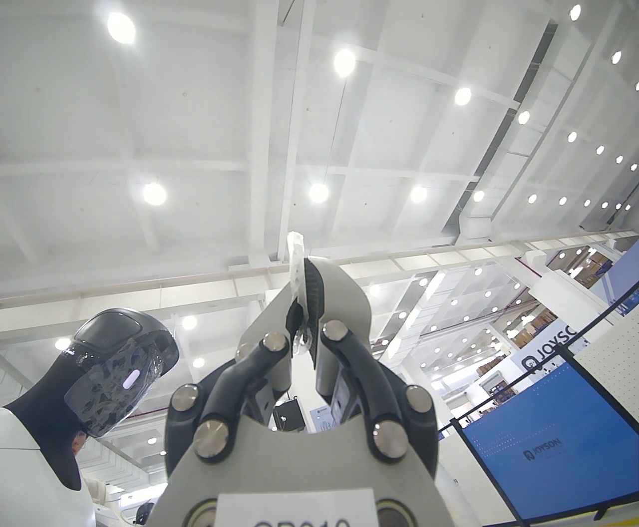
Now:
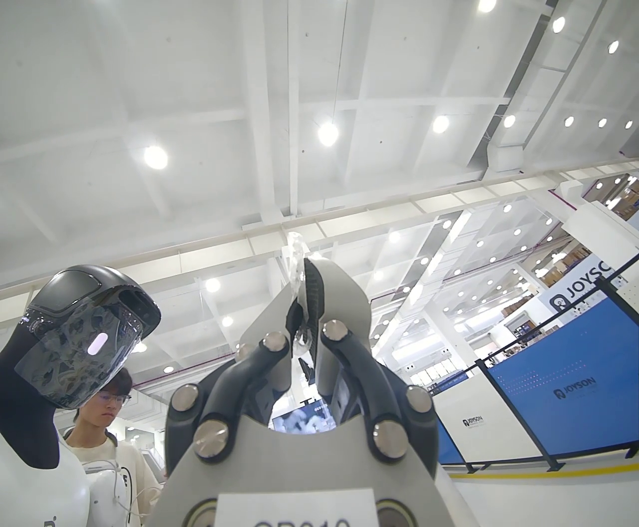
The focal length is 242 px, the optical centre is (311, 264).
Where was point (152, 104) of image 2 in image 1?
[161, 147]
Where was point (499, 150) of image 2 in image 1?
[470, 220]
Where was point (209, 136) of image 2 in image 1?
[210, 181]
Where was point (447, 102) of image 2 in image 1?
[424, 176]
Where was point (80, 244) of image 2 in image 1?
[57, 269]
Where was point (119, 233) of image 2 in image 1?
[101, 262]
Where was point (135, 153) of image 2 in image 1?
[134, 188]
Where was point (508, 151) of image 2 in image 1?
[478, 222]
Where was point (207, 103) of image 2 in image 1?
[213, 153]
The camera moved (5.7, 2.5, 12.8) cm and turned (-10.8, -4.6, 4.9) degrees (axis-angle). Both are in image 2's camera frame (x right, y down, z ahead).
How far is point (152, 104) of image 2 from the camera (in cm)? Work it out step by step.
Match in image 1: (161, 147)
Lens distortion: too large to triangulate
Depth ≈ 325.0 cm
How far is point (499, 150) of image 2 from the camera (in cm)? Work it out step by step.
Match in image 1: (470, 220)
Lens distortion: too large to triangulate
Depth ≈ 504.3 cm
